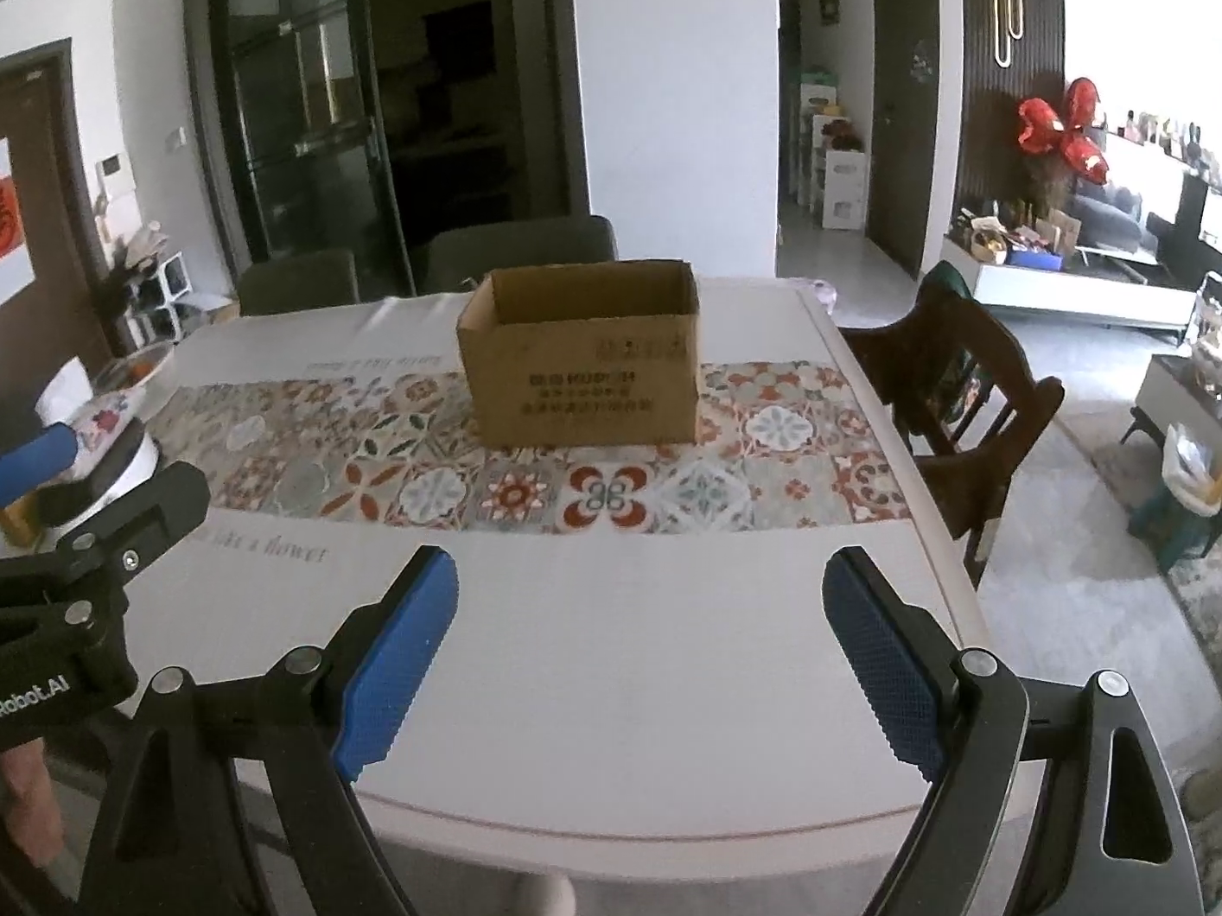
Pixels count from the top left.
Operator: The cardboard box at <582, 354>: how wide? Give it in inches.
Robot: Around 8.8 inches.
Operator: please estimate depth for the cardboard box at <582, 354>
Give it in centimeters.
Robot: Around 48.8 centimeters.
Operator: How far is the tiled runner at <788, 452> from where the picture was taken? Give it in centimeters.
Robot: Around 53.0 centimeters.
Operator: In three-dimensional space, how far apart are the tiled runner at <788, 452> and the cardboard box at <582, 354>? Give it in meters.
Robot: Around 0.230 meters.
